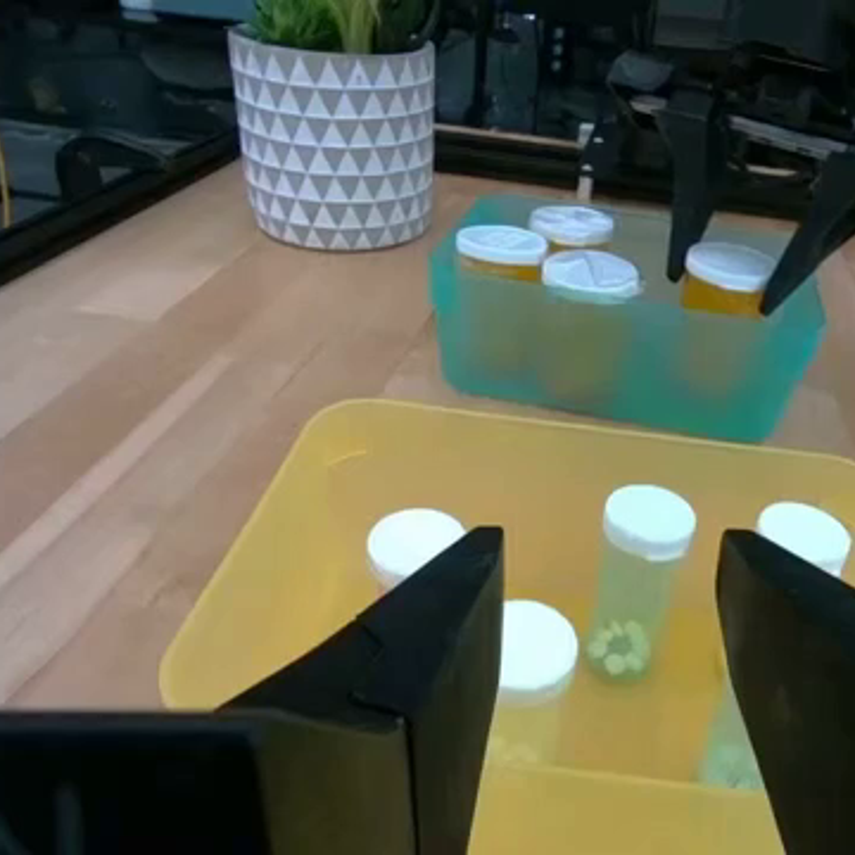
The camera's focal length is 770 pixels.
**Question:** does the gripper's pointing line pass within 3.6 centimeters of the small bottle near (649, 518)
(Y/N)
**Answer:** N

**Question:** How far forward until the jaws are level with the small bottle near (649, 518)?
**Answer:** 10.8 centimeters.

**Question:** Which way should the end effector shift to line up with the yellow bin near (518, 473), left or right?
**Answer:** That's left.

